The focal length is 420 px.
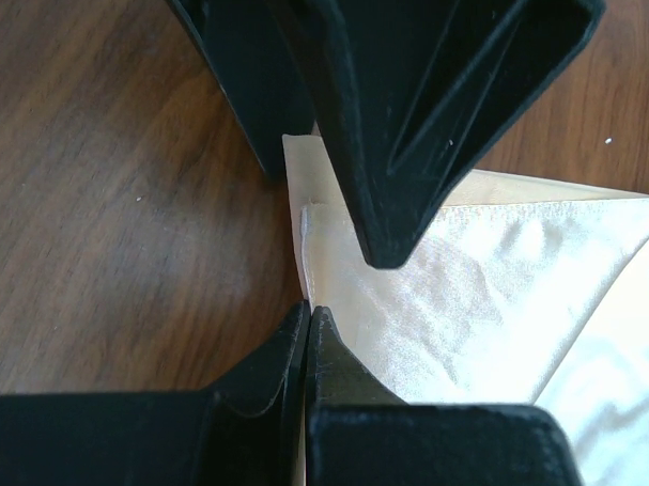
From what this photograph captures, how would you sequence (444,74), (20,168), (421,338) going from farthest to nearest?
(421,338)
(20,168)
(444,74)

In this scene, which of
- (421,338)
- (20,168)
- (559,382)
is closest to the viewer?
(20,168)

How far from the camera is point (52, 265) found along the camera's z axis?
152mm

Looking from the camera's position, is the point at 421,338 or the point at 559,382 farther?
the point at 559,382

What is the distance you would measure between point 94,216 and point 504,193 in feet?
0.61

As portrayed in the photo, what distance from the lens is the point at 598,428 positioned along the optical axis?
214 mm

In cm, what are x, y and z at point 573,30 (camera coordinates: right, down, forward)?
(5.2, -4.4, 8.5)

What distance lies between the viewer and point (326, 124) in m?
0.09

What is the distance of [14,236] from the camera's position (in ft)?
0.49

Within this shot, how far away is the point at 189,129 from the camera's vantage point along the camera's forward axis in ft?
0.56

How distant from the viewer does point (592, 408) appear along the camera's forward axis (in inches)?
8.43

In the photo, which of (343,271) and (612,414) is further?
(612,414)

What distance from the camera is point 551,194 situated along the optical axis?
218mm

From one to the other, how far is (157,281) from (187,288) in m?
0.01

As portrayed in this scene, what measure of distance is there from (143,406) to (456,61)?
85 millimetres

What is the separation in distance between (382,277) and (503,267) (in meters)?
0.07

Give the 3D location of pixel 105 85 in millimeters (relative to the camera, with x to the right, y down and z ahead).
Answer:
(-85, -61, 162)

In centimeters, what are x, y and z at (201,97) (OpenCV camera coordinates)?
(-5.1, -6.0, 17.3)

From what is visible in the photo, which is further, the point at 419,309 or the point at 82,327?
the point at 419,309

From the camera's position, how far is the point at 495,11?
0.08 meters

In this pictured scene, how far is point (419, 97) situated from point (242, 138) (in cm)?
10.2

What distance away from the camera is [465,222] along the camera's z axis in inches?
7.76

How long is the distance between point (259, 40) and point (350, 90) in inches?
3.02
